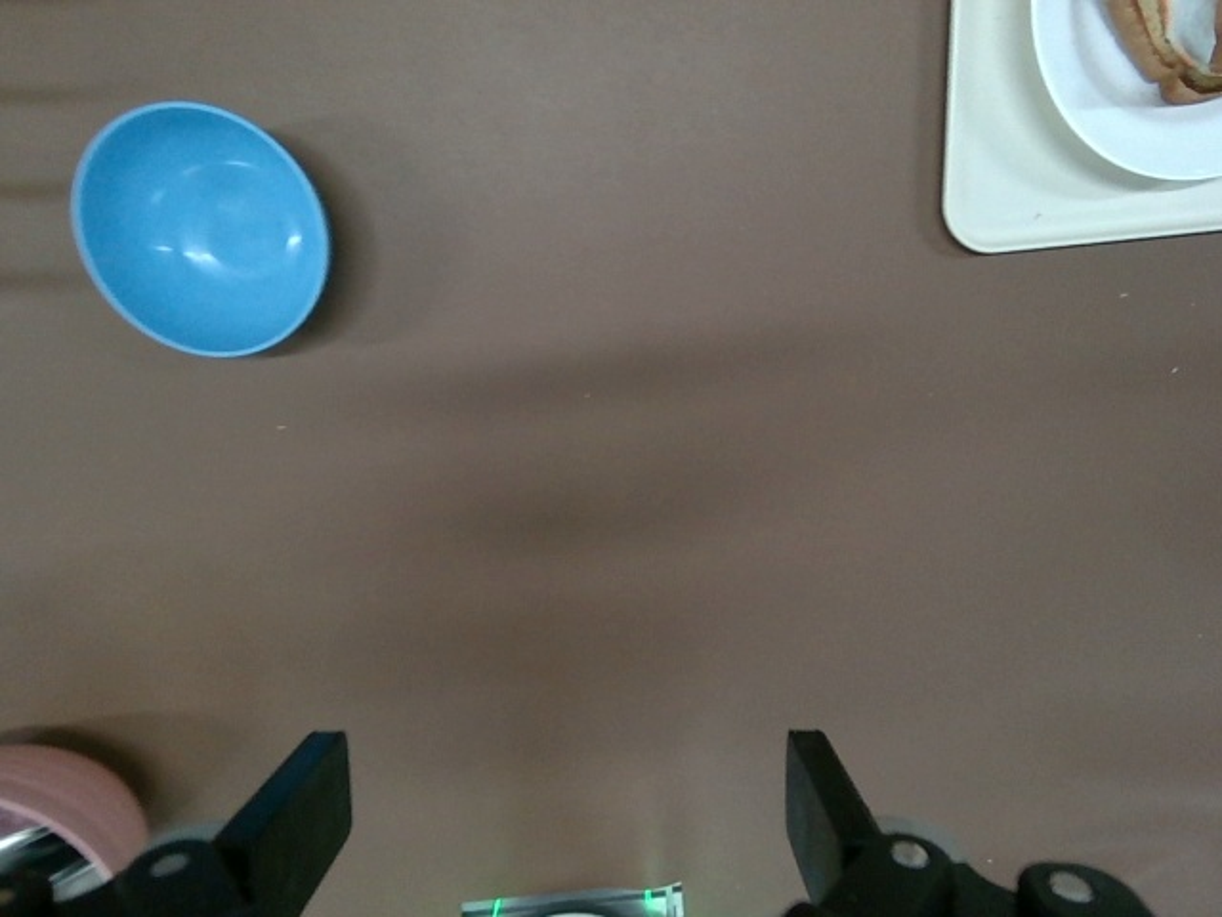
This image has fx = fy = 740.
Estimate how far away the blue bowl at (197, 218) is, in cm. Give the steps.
True span ≈ 13.2 cm
Edges: (117, 310), (281, 147)
Apparent span = sqrt((281 - 117)^2 + (310 - 147)^2) = 231 px
Depth = focal length * true span / apparent span = 740 * 13.2 / 231 = 42.3 cm
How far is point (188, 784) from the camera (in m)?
0.586
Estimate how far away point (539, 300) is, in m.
0.473
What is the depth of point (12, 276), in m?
0.456
